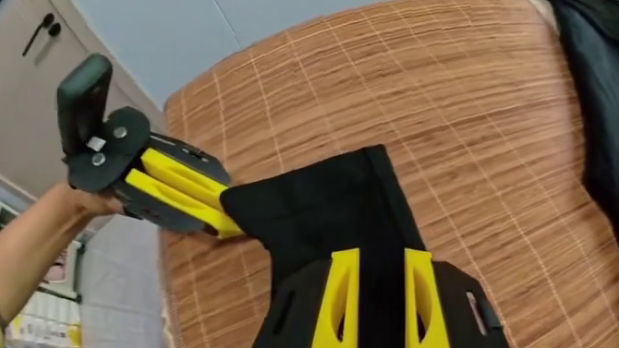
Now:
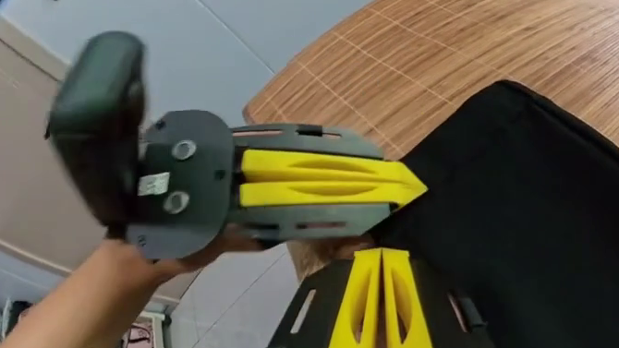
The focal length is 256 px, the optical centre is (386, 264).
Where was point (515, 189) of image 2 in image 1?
[270, 248]
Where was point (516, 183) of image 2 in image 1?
[273, 243]
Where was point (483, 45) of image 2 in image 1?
[342, 104]
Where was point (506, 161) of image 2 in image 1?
[275, 224]
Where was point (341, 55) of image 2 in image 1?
[244, 78]
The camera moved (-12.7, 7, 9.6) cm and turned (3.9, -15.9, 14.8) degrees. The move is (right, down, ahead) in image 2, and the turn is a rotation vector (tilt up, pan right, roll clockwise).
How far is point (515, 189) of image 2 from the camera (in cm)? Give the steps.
Same point in image 1: (270, 248)
Lens distortion: too large to triangulate
Estimated depth ≈ 15.3 cm
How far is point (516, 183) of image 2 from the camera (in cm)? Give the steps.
Same point in image 1: (273, 243)
Lens distortion: too large to triangulate
Estimated depth ≈ 15.4 cm
